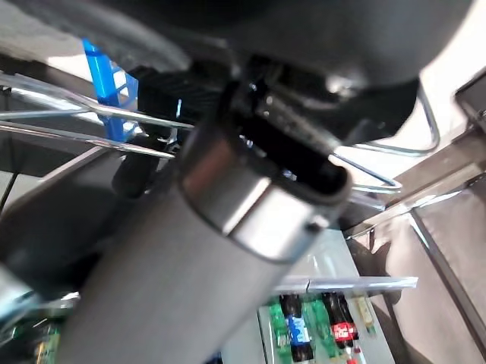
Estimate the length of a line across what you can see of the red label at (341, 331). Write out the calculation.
Actual size: about 6.6 cm
Edge pixels: (333, 333), (352, 330)
Size in pixels = sqrt((352 - 333)^2 + (333 - 330)^2) = 19 px
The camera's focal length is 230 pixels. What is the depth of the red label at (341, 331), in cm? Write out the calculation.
Depth = focal length * actual size / size in pixels = 230 * 6.6 / 19 = 79.9 cm
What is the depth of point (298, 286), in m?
0.71
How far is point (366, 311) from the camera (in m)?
1.13
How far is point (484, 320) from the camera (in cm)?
106.1
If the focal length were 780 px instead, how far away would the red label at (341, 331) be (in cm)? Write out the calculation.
Depth = focal length * actual size / size in pixels = 780 * 6.6 / 19 = 270.9 cm
